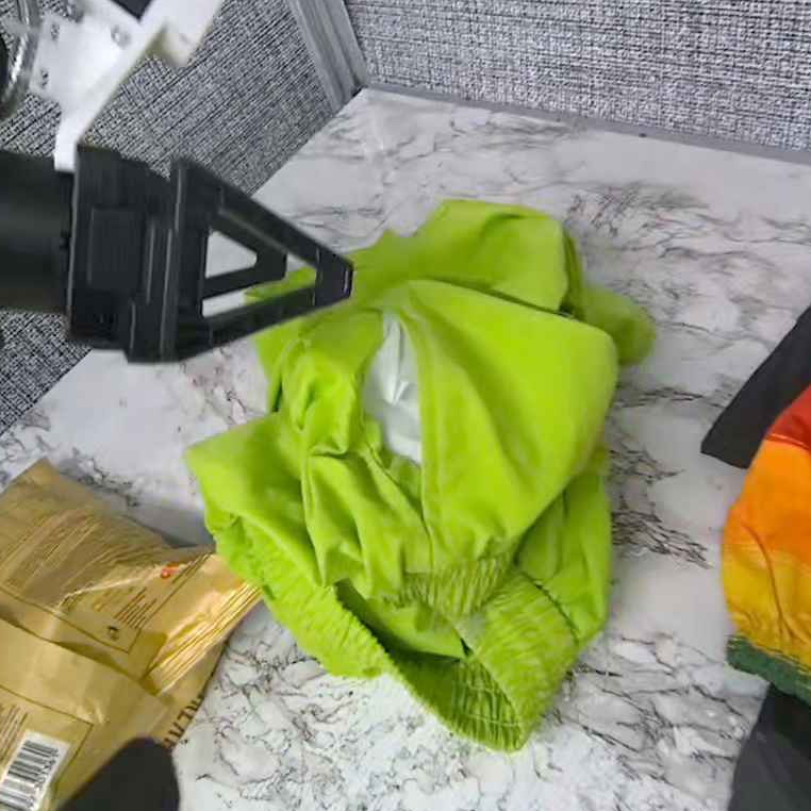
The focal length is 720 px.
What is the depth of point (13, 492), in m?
0.49
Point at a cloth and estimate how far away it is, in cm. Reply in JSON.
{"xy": [432, 565], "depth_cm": 31.5}
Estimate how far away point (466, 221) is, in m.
0.41
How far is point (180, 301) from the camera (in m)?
0.24
